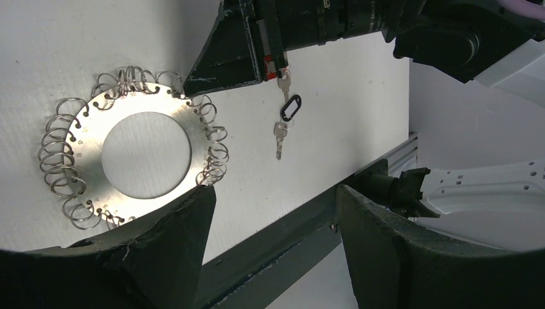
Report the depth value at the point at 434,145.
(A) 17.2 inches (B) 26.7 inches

B

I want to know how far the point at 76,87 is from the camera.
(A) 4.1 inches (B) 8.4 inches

B

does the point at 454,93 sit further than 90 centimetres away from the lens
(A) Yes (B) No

B

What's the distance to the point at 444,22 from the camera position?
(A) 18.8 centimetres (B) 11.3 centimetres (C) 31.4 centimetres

A

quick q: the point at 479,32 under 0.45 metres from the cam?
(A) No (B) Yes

B

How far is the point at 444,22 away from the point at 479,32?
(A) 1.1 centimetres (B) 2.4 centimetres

B

